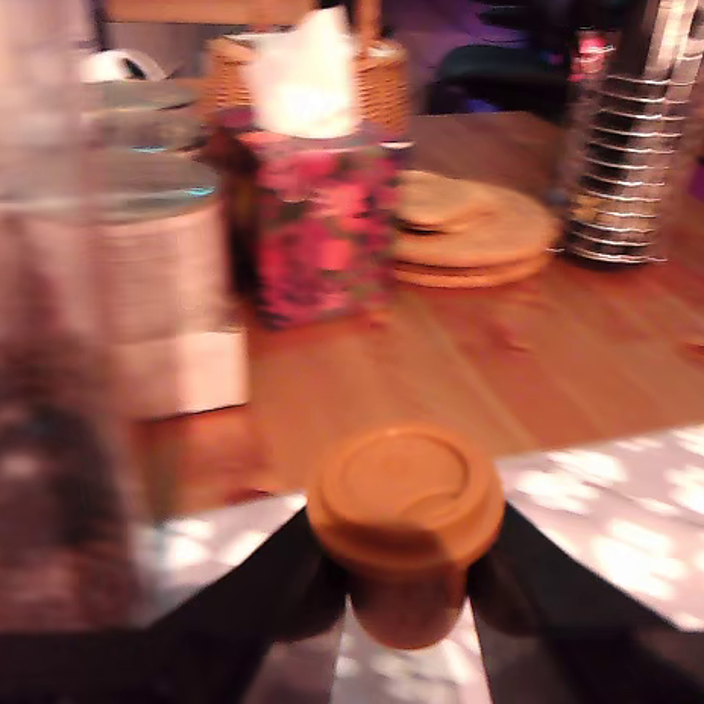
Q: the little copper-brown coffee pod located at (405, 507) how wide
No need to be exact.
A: About 3 centimeters.
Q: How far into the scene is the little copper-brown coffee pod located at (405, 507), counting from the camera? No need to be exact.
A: 10 centimeters, roughly.
